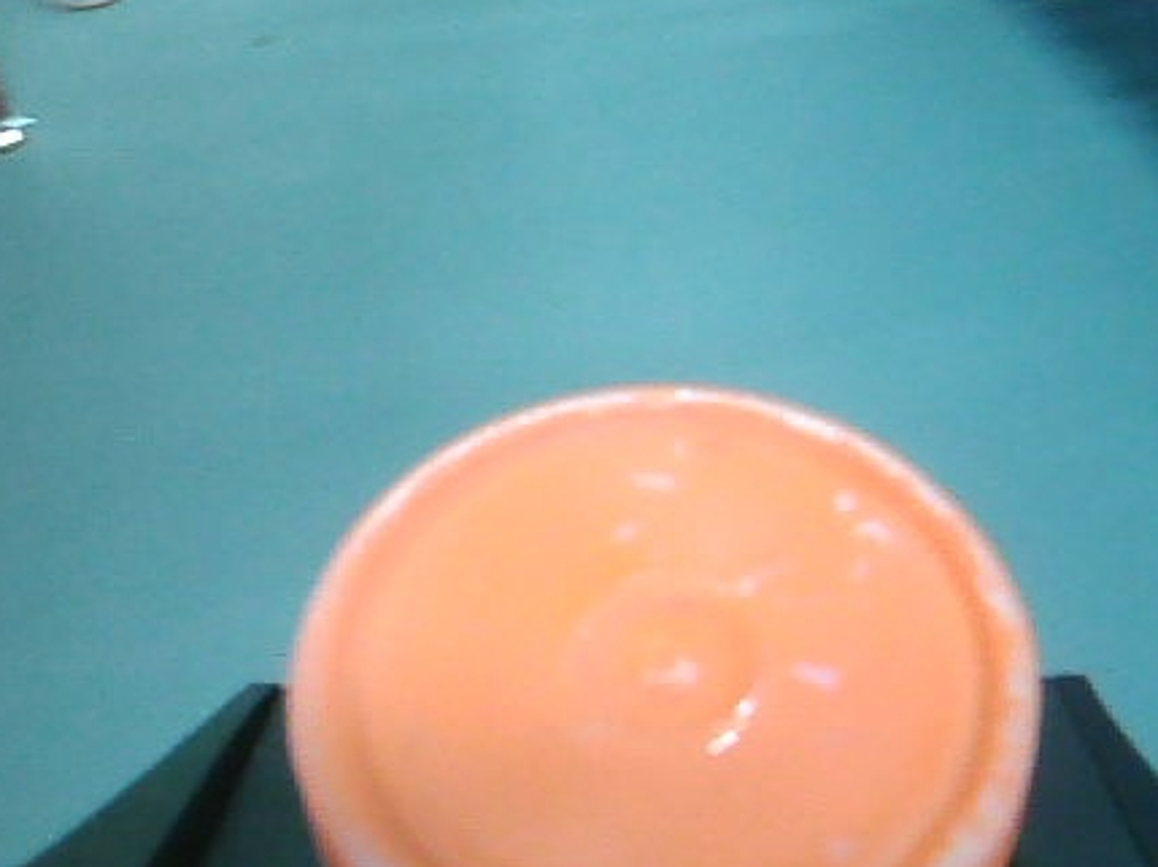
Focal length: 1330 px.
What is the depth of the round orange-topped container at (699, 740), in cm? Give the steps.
Physical size ≈ 5.1 cm
Edges: (290, 740), (1037, 740)
Size in pixels = 1037 - 290 = 747 px
Depth = focal length * physical size / size in pixels = 1330 * 5.1 / 747 = 9.1 cm
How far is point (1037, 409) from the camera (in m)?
1.608
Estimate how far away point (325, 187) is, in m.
1.948
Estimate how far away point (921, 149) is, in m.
2.005
